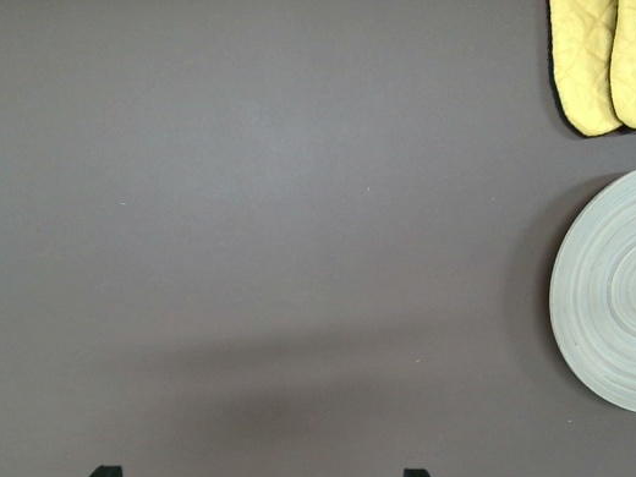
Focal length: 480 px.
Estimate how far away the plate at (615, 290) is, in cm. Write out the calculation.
True span ~ 25.8 cm
Edge pixels: (616, 181), (616, 404)
Apparent span = 404 - 181 = 223 px
Distance from the camera = focal length * true span / apparent span = 480 * 25.8 / 223 = 55.5 cm
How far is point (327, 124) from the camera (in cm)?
52.8
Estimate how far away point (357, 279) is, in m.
0.55
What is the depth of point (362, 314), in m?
0.56
